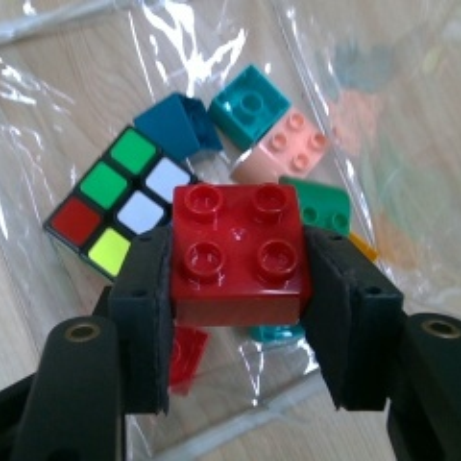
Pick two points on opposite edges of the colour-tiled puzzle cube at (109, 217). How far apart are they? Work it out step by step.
Physical span ≈ 5.2 cm
Endpoints: (79, 253), (163, 155)
Span in the image = √((163 − 79)² + (253 − 155)²) = 129 px
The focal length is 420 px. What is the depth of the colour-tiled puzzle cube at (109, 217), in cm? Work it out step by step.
Depth = focal length × physical span / span in the image = 420 × 5.2 / 129 = 16.9 cm
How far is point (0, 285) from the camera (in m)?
0.208
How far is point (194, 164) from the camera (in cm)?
23.4
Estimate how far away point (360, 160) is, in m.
0.258
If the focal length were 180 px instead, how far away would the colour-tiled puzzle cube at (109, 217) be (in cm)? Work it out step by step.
Depth = focal length × physical span / span in the image = 180 × 5.2 / 129 = 7.3 cm
